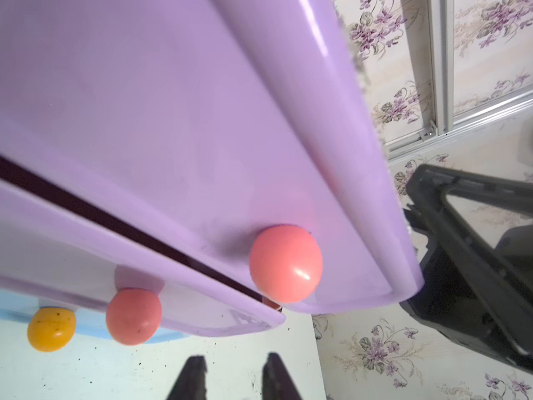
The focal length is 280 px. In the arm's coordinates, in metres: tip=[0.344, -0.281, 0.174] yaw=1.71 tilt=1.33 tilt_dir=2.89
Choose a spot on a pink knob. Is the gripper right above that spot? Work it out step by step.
Pink knob: at (287, 270)
Going straight down, the gripper lands at: (1, 396)
Error right in the image ≈ -0.018 m, ignoring height (the point only appears right of the landing spot because of the viewpoint)
Error up in the image ≈ 0.018 m
Image right, in the arm's axes = (cos(yaw), sin(yaw)) = (cos(1.71), sin(1.71)) = (-0.139, 0.990)
Image up, in the arm's axes = (-sin(yaw), cos(yaw)) = (-0.990, -0.139)
Move = error right × image right + error up × image up = -0.018 × (-0.139, 0.990) + 0.018 × (-0.990, -0.139) = (-0.015, -0.020) m
Goal = tip + move = (0.344, -0.281) + (-0.015, -0.020) = (0.329, -0.301) m
Length of the move = √((-0.015)² + (-0.020)²) = 0.025 m
Lined up (within 0.02 m)? 0.025 ≥ 0.02, so no
